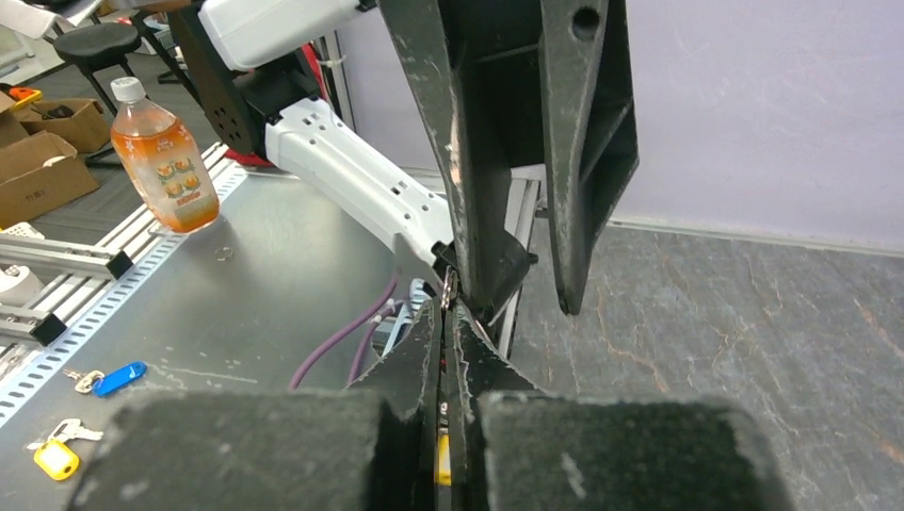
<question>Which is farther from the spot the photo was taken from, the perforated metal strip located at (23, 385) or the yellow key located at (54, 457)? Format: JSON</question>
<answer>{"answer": "perforated metal strip"}</answer>
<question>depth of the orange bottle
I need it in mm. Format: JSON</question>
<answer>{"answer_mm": 549}</answer>
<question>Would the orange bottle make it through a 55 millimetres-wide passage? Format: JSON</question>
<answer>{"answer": false}</answer>
